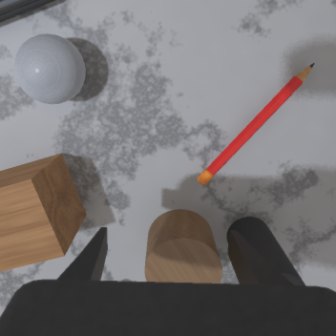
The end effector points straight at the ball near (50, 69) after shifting 6.2 cm to the left and 8.5 cm up.
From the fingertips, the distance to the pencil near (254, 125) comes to 9.3 cm.
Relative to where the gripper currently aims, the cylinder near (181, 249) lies 1.0 cm to the right and 2.2 cm down.
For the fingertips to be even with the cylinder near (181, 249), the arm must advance 2.5 cm.
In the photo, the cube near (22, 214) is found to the left of the gripper.
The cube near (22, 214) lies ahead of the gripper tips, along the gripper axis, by 1.6 cm.
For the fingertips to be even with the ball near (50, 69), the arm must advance 2.6 cm.
